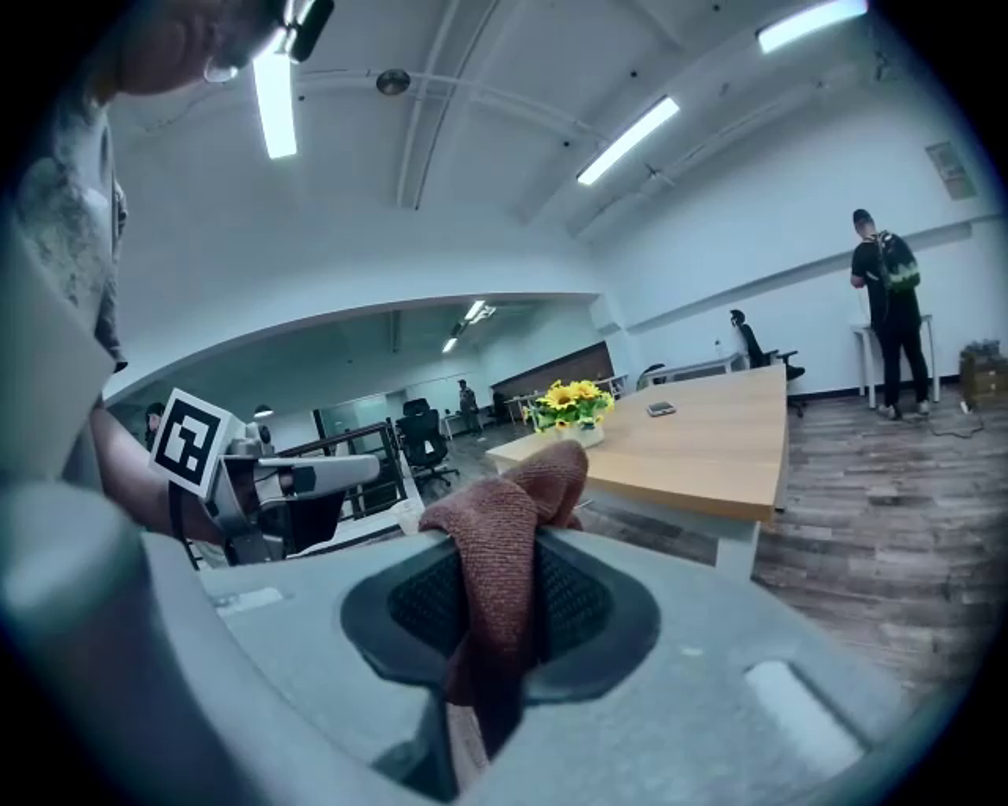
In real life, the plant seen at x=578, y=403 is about 206 mm long.
